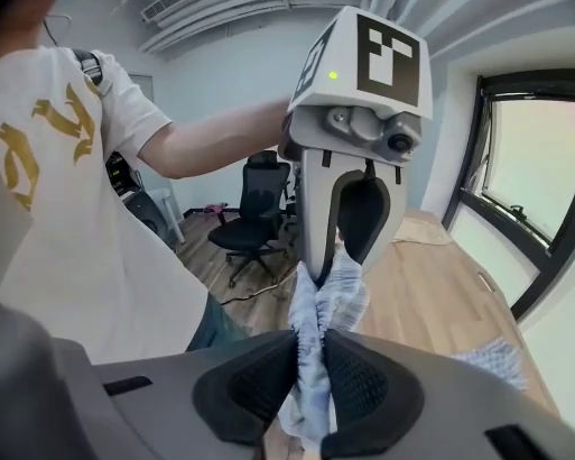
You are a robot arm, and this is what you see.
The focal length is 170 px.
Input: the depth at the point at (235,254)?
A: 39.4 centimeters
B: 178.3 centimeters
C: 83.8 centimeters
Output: B
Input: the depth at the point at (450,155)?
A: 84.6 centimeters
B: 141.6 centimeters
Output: A
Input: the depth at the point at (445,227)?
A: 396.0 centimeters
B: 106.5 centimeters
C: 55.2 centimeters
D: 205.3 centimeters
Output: B
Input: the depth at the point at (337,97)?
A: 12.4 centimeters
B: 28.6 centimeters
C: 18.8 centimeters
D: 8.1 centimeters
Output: D
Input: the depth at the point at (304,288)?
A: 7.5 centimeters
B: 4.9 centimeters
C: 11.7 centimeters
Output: C
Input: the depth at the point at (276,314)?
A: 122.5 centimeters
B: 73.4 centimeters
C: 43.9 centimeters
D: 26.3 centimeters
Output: A
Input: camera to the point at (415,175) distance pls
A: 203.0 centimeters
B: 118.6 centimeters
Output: B
